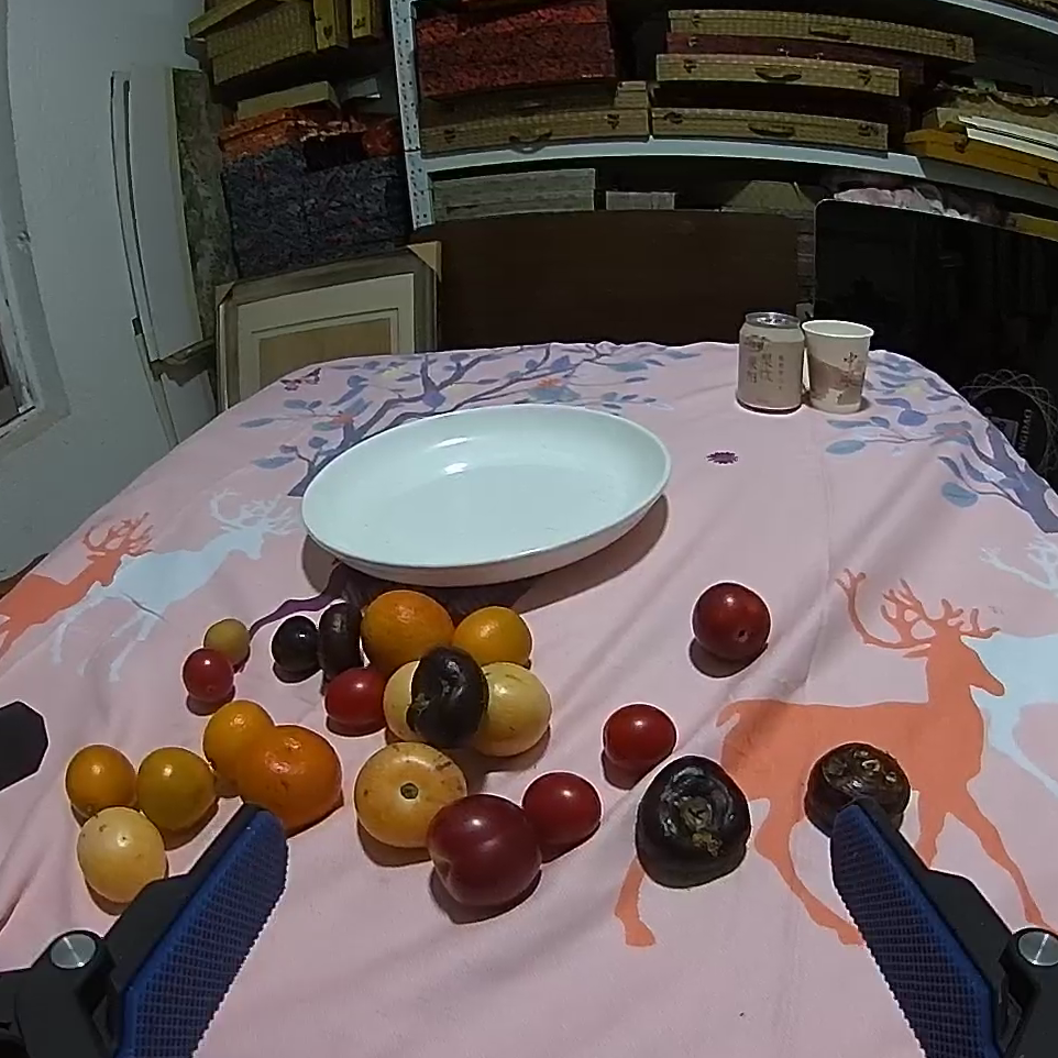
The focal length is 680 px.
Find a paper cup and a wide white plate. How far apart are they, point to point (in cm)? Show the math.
Paper cup: pixel (836, 345), depth ~ 57.4 cm
Wide white plate: pixel (476, 495), depth ~ 49.7 cm
Gap across the image ~ 36.7 cm
Depth gap = 57.4 - 49.7 = 7.7 cm
Total distance = sqrt(gap across the image**2 + depth gap**2) = sqrt(36.7**2 + 7.7**2) = 37.5 cm
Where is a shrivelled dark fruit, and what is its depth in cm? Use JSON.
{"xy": [690, 831], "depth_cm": 23.7}
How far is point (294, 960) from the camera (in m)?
0.21
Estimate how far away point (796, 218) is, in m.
1.24
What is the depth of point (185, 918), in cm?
7.3
